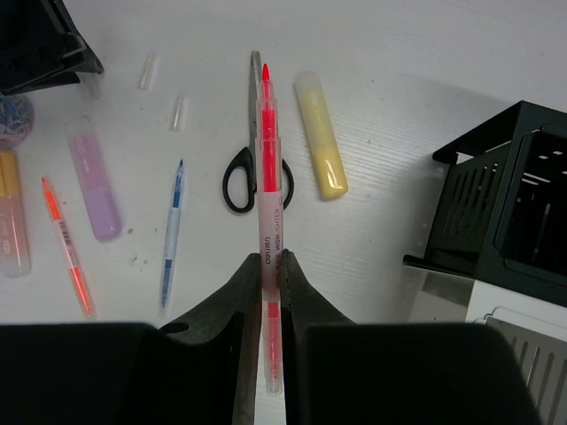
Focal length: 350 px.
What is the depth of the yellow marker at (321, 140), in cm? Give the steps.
Actual span: about 12.4 cm
Opposite edges: (303, 73), (336, 197)
Span in the image = sqrt((336 - 303)^2 + (197 - 73)^2) = 128 px
Depth = focal length * actual span / span in the image = 350 * 12.4 / 128 = 33.9 cm
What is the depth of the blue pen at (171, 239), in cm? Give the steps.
Actual span: about 14.1 cm
Opposite edges: (163, 312), (180, 162)
Span in the image = sqrt((180 - 163)^2 + (312 - 162)^2) = 151 px
Depth = focal length * actual span / span in the image = 350 * 14.1 / 151 = 32.7 cm
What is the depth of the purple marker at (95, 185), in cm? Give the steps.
Actual span: about 12.2 cm
Opposite edges: (77, 118), (110, 239)
Span in the image = sqrt((110 - 77)^2 + (239 - 118)^2) = 125 px
Depth = focal length * actual span / span in the image = 350 * 12.2 / 125 = 34.2 cm
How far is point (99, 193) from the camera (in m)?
0.318
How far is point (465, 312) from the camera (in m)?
0.196
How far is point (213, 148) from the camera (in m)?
0.332
